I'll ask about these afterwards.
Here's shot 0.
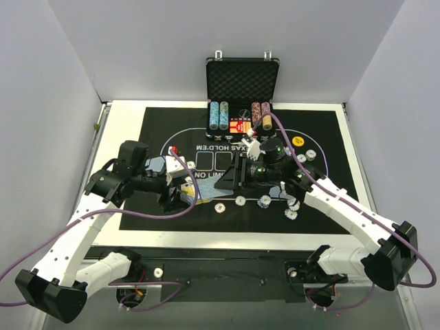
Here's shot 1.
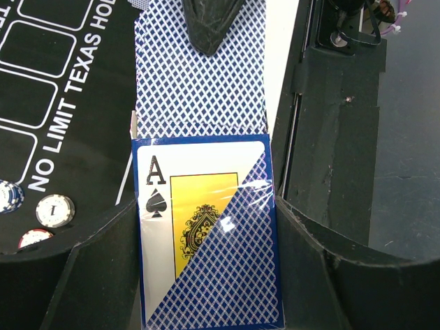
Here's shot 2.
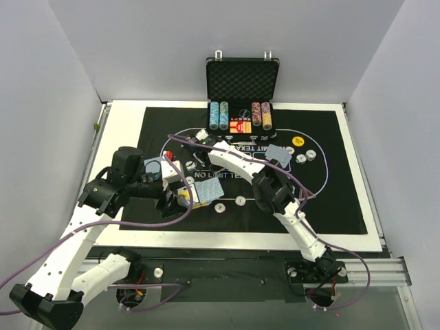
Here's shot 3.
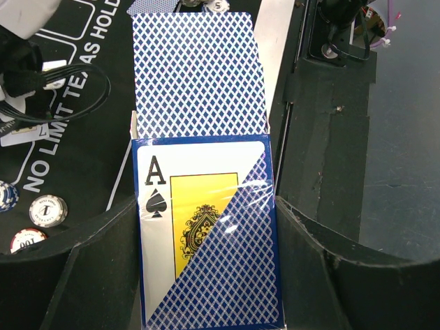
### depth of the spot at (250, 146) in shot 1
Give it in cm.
13.1

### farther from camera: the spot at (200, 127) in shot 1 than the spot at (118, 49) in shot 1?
No

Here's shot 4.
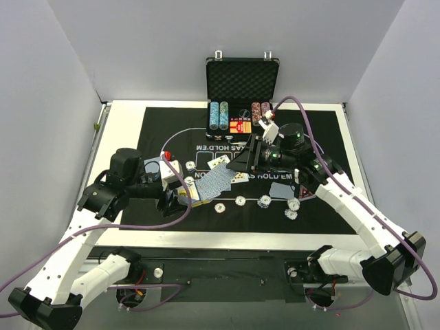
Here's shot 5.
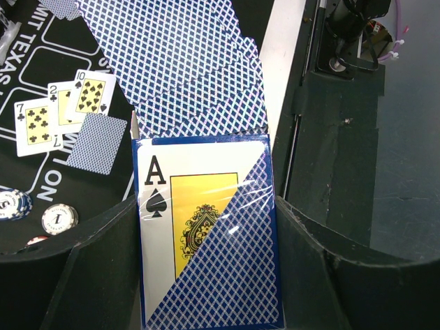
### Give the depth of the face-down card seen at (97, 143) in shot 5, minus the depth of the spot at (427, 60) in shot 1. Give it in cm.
-7.7

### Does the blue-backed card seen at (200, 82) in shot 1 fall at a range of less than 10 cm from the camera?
No

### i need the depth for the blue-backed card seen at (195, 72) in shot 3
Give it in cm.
13.6

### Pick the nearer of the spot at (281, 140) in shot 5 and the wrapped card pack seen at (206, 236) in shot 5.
wrapped card pack seen at (206, 236) in shot 5

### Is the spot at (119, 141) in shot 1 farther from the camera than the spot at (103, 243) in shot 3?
Yes

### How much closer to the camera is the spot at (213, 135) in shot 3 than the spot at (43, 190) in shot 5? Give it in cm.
24.5

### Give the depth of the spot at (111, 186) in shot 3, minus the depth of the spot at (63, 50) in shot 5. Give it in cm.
-6.1

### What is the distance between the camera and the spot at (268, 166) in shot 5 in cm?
13.1

